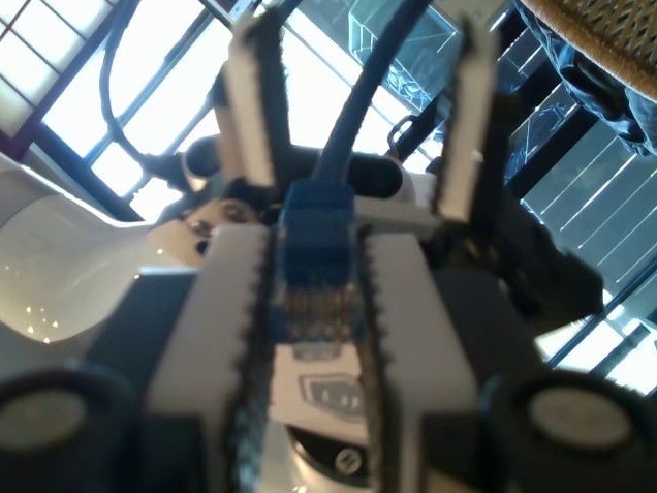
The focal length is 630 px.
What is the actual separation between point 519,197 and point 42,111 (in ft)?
6.314

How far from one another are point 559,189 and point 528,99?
35.00 inches

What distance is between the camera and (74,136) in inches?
104.16

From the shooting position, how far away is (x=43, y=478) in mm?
61

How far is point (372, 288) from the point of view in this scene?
10.3 cm

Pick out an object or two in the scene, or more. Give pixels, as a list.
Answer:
- translucent blue plug [315,241]

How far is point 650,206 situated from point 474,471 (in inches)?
134.73

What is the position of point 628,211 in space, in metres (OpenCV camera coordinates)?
(1.480, -0.173, 3.138)

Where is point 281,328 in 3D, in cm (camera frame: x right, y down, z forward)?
(-0.8, 1.4, 10.9)

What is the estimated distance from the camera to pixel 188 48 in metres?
2.440

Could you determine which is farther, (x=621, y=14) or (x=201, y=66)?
(x=201, y=66)

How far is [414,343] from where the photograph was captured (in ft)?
0.284

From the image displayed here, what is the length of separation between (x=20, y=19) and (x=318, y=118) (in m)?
1.275

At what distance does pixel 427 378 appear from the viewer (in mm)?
81

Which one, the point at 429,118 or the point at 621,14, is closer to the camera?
the point at 621,14

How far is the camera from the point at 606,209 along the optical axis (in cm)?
315.1

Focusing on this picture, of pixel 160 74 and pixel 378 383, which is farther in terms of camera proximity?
pixel 160 74

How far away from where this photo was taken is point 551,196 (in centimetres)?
314.5
